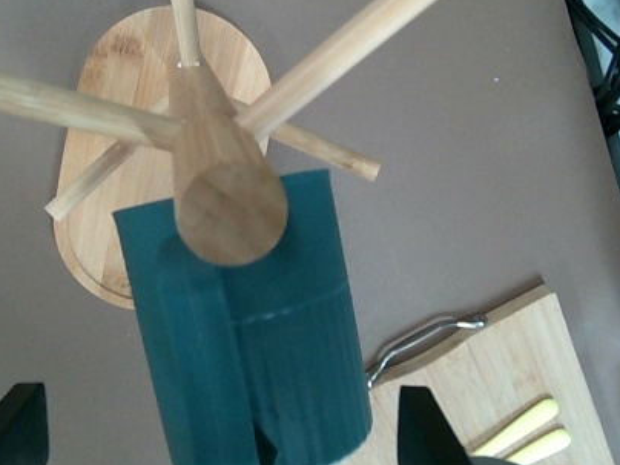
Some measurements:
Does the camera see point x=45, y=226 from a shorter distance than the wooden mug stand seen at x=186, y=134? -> No.
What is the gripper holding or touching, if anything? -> The gripper doesn't appear to be holding or touching anything.
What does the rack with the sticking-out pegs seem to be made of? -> It seems to be made of wood.
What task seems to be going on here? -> Possibly handling or arranging kitchen items
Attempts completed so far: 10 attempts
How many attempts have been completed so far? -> 10 attempts have been completed so far.
